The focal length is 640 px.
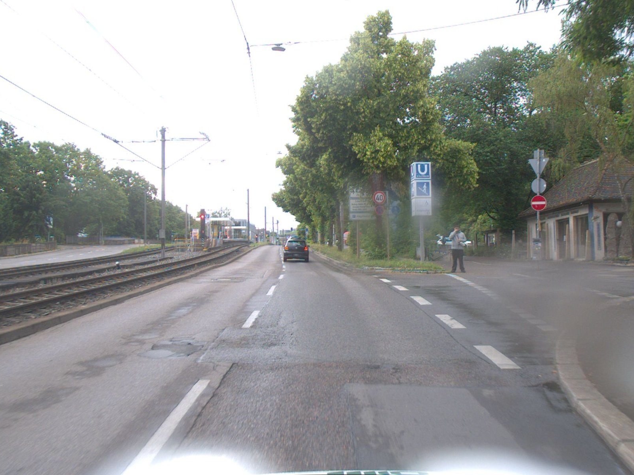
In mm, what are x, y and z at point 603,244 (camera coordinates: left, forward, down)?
(-15387, 33768, 381)

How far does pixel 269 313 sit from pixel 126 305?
3.28 m

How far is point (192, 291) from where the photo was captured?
16.7m

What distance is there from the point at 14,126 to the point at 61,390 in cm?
7728

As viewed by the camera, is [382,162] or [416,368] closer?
[416,368]

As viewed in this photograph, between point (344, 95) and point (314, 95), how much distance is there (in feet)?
6.28

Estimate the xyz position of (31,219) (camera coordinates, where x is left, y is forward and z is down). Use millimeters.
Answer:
(30980, 71017, -1821)

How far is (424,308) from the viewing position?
1282 cm

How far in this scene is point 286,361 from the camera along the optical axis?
776cm

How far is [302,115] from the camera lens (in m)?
31.8

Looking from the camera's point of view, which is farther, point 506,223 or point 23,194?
point 23,194

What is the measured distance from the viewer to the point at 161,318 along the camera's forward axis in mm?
11441

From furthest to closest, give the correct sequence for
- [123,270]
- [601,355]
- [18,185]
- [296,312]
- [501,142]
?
[18,185]
[501,142]
[123,270]
[296,312]
[601,355]

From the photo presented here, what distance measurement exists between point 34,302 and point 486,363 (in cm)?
1080

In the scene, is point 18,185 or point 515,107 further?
point 18,185

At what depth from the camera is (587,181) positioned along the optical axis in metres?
36.5

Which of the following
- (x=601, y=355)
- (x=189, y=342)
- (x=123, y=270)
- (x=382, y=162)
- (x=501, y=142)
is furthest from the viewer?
(x=501, y=142)

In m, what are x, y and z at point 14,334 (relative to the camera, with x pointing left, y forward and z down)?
(4.18, 9.05, 1.28)

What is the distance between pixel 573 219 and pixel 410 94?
43.6 feet

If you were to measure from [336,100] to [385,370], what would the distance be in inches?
948

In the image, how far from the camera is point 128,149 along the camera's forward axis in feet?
133

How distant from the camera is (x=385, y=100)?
30.6 meters

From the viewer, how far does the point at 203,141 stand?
40.9 metres
